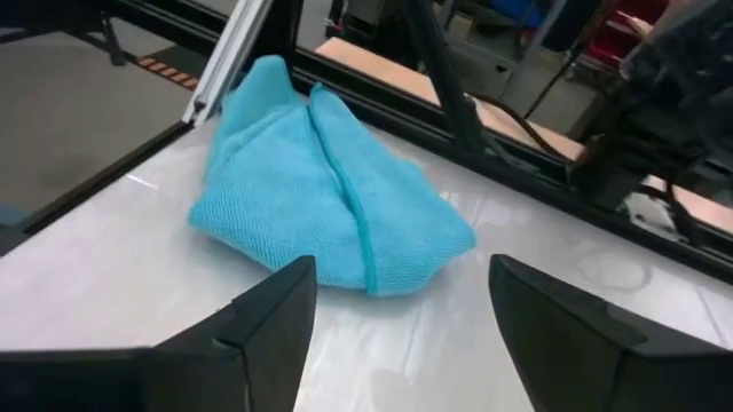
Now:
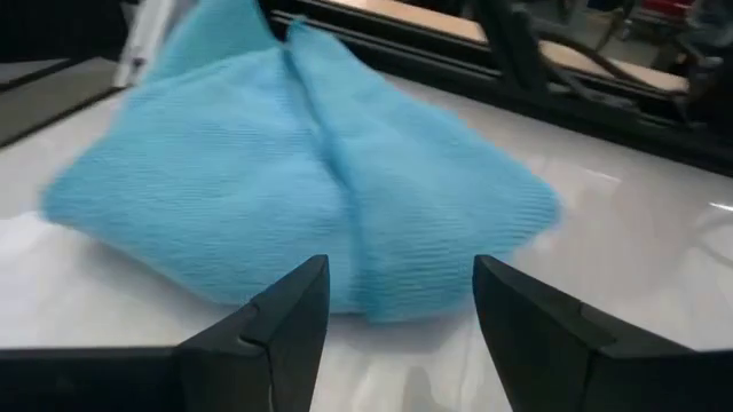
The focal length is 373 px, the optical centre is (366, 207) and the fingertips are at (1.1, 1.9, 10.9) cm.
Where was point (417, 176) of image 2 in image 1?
[397, 214]
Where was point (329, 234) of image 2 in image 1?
[347, 243]
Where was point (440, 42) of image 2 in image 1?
[411, 106]
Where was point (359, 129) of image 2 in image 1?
[362, 178]
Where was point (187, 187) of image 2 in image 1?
[270, 212]
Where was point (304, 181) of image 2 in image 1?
[332, 211]
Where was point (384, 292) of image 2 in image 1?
[378, 279]
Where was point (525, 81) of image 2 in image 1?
[469, 145]
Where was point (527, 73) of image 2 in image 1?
[471, 140]
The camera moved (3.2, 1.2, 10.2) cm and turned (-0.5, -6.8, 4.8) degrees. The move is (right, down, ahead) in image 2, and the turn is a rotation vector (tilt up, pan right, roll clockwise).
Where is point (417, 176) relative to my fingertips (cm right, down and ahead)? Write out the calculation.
Same point in image 1: (397, 214)
Lens distortion: small
With the camera's turn undone = (397, 214) rotated by (0.5, 6.8, -4.8) degrees = (443, 206)
Shift in y = 206 − 176 = 30 px
Pixels from centre = 206 − 207 = -1 px
Depth = (focal length × move down − pixels from centre × move ahead) ÷ shift = (373 × 1.2 − (-1) × 10.2) ÷ 30 = (447.6 − (-10.2)) ÷ 30 = 457.8 ÷ 30 = 15.3 cm
Right of the camera = (x − centre x) × depth ÷ focal length = (417 − 366) × 15.3 ÷ 373 = 2.1 cm
Down from the camera = (y − centre y) × depth ÷ focal length = (176 − 207) × 15.3 ÷ 373 = -1.3 cm
Offset = (right, down, depth) − fingertips = (2.1, -1.3, 15.3) − (1.1, 1.9, 10.9) = (1.0, -3.2, 4.4) cm
If I closed now, would that point be between the fingertips? no
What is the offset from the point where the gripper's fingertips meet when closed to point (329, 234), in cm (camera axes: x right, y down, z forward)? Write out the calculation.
Same point in image 1: (347, 243)
Lens distortion: small
With the camera's turn undone = (347, 243) rotated by (0.5, 6.8, -4.8) degrees = (394, 239)
Shift in x = 394 − 329 = 65 px
Pixels from centre = 394 − 366 = 28 px
Depth = (focal length × move right − pixels from centre × move ahead) ÷ shift = (373 × 3.2 − 28 × 10.2) ÷ 65 = (1193.6 − 285.6) ÷ 65 = 908 ÷ 65 = 14.0 cm
Right of the camera = (x − centre x) × depth ÷ focal length = (329 − 366) × 14.0 ÷ 373 = -1.4 cm
Down from the camera = (y − centre y) × depth ÷ focal length = (234 − 207) × 14.0 ÷ 373 = 1.0 cm
Offset = (right, down, depth) − fingertips = (-1.4, 1.0, 14.0) − (1.1, 1.9, 10.9) = (-2.5, -0.9, 3.1) cm
If I closed now, would that point be between the fingertips? no
